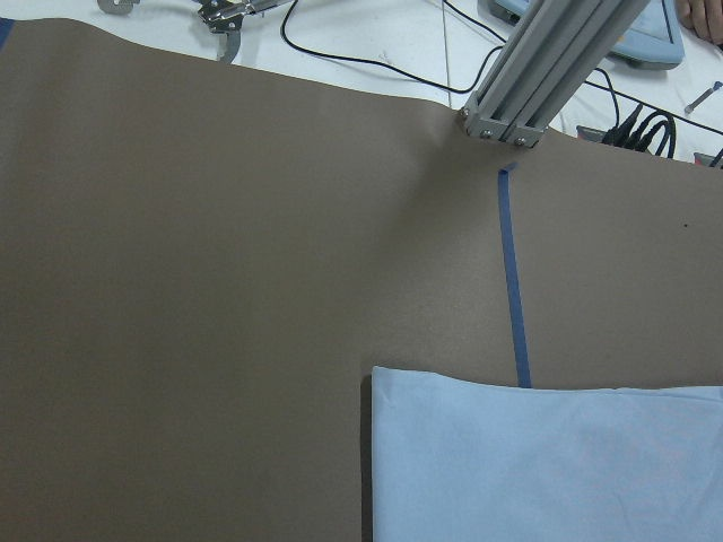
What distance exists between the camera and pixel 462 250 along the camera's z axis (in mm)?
405

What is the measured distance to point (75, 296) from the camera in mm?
317

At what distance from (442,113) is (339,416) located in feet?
0.92

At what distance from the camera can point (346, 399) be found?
0.33 meters

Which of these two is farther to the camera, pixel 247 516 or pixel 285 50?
pixel 285 50

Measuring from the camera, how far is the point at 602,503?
34.4 centimetres

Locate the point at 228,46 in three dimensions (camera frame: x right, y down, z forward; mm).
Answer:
(-143, -244, 563)

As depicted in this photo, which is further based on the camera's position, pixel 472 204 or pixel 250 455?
pixel 472 204

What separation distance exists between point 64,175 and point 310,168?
0.549ft

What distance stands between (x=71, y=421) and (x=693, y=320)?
459mm

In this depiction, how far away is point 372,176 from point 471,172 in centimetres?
8.9

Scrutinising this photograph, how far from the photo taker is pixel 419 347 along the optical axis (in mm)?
360

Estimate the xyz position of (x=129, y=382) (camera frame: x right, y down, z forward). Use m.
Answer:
(-0.134, 0.063, 0.304)

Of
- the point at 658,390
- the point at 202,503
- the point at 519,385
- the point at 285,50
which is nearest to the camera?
the point at 202,503

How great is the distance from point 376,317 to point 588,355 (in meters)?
0.16

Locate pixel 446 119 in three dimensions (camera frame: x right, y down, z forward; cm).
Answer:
(7.4, -13.6, 46.0)

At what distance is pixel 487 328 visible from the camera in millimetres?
380

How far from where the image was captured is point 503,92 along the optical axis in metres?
0.41

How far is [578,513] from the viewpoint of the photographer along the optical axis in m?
0.34

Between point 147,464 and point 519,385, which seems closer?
point 147,464

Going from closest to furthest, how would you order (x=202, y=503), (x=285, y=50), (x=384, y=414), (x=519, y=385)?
(x=202, y=503) < (x=384, y=414) < (x=519, y=385) < (x=285, y=50)

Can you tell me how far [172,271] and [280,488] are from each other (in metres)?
0.15

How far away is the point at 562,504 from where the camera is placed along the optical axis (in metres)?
0.34
